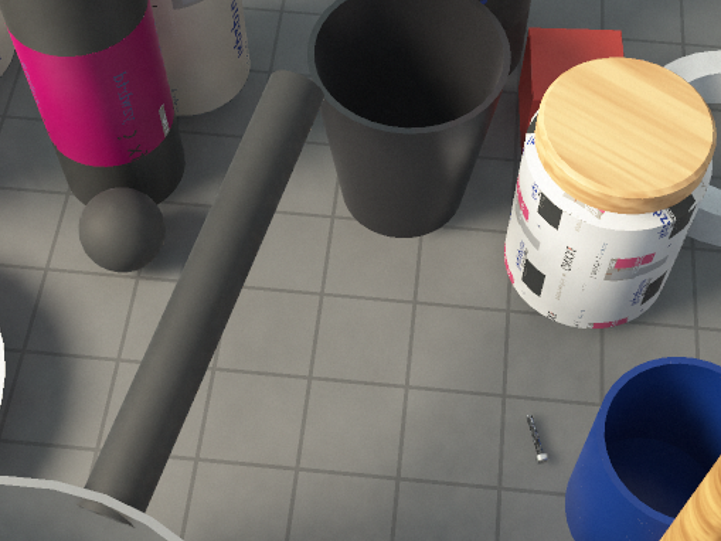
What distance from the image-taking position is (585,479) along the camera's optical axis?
44.4 cm

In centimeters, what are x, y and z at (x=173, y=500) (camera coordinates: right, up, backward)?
(-8.0, -9.9, -49.1)

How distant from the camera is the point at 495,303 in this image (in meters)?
0.54

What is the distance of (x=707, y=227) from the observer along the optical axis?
1.798 feet

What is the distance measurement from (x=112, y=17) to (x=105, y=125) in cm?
6.1

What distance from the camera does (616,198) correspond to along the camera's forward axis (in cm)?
44.4

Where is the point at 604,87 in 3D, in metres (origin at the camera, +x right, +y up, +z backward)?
(0.100, 0.075, -0.468)

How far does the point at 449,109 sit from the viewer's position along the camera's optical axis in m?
0.56

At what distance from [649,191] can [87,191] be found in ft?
0.89

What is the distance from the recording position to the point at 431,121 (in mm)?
572

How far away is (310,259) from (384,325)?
0.165ft

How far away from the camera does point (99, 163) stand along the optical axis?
53.1 cm

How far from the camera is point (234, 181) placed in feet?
1.35

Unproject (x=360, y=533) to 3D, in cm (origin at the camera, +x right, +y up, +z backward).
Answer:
(0.0, -11.2, -48.3)

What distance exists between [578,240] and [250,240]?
0.471ft

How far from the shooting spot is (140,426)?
14.98 inches
